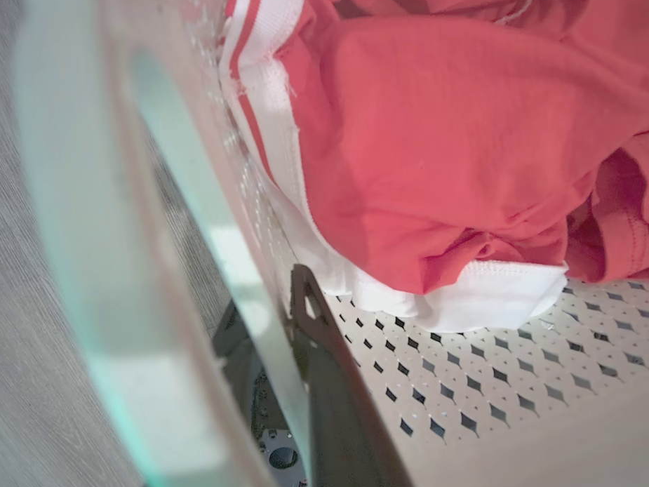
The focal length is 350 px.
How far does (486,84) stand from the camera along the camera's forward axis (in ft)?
0.38

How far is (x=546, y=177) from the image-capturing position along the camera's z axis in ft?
0.42

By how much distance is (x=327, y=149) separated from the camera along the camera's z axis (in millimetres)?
108

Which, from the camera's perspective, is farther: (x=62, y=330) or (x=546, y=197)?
(x=62, y=330)

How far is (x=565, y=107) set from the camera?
120 mm

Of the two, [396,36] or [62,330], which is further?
[62,330]

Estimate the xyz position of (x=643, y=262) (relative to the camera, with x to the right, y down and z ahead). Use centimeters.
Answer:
(14.3, 0.8, 16.3)

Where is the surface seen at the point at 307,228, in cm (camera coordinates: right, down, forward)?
(-0.6, -0.6, 12.8)

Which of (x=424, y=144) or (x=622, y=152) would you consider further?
(x=622, y=152)

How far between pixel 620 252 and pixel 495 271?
6.3 cm

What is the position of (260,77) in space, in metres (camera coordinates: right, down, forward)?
(-0.019, -0.050, 0.100)

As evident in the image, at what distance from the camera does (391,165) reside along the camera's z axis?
0.385 ft

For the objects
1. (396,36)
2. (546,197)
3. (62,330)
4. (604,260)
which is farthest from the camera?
(62,330)

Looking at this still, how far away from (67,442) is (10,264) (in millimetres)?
275

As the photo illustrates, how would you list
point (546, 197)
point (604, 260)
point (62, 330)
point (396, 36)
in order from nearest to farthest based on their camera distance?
point (396, 36)
point (546, 197)
point (604, 260)
point (62, 330)

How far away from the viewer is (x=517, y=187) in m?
0.13

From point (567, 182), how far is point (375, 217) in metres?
0.07

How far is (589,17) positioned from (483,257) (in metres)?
0.09

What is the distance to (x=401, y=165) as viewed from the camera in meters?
0.12

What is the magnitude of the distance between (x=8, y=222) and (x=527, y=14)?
0.49 metres

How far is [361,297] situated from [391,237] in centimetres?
3.5

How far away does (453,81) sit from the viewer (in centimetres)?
11.3

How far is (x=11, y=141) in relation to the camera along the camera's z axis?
0.33 meters
